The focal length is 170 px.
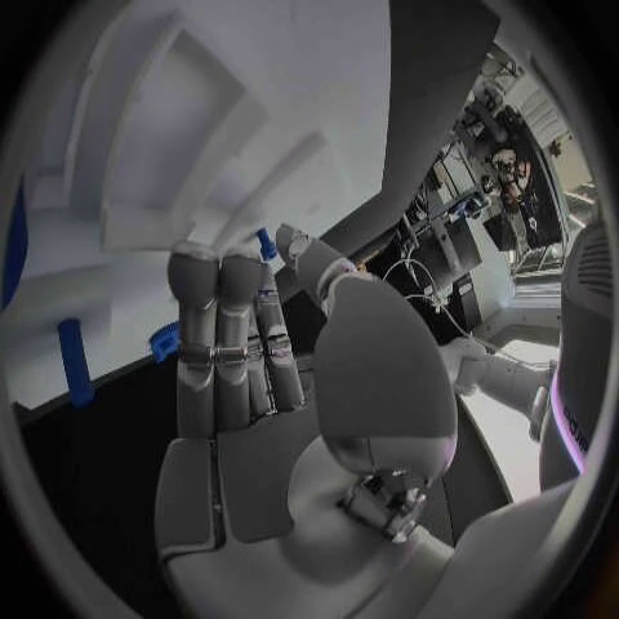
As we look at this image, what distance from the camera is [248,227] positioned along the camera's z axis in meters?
0.120

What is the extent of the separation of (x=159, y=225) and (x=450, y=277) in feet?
4.872

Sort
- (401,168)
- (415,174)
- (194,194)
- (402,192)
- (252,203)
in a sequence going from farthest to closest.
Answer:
(402,192) > (415,174) > (401,168) > (252,203) > (194,194)

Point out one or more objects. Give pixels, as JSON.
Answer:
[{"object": "board", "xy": [116, 141]}]

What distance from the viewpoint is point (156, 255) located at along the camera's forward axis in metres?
0.085

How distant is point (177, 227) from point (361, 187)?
17.9 cm

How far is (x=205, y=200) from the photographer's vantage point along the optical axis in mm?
79

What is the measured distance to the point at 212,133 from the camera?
0.050 meters

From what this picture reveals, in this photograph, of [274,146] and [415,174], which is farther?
[415,174]

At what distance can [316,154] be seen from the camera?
3.69 inches

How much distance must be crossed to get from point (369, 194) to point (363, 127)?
4.74 inches

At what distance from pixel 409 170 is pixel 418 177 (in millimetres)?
66

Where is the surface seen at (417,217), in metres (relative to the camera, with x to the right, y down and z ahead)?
(1.199, -0.784, 1.527)

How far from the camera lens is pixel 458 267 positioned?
931 millimetres

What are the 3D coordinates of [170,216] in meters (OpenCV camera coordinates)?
(-0.070, -0.039, 0.070)

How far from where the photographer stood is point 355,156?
0.115 metres

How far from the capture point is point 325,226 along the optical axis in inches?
8.65

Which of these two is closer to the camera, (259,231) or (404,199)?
(259,231)
